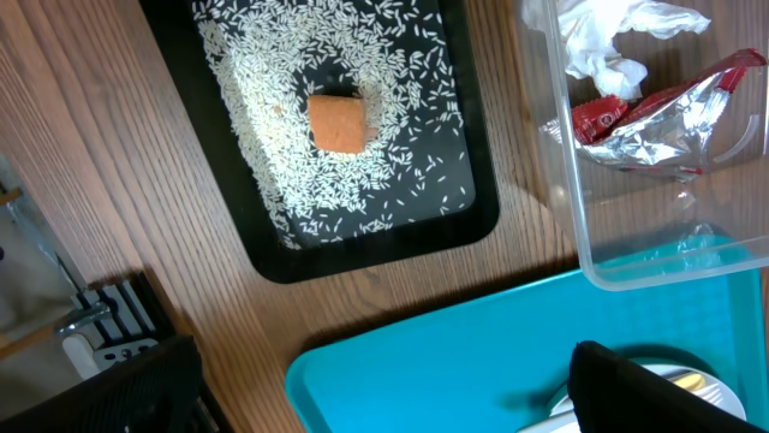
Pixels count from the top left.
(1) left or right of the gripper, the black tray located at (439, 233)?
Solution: right
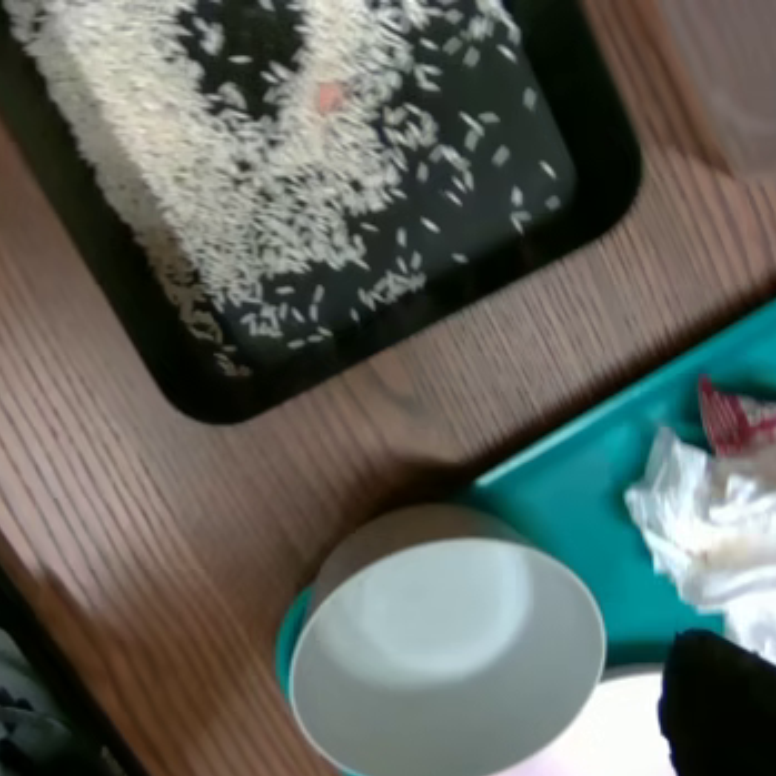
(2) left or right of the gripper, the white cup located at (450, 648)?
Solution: right
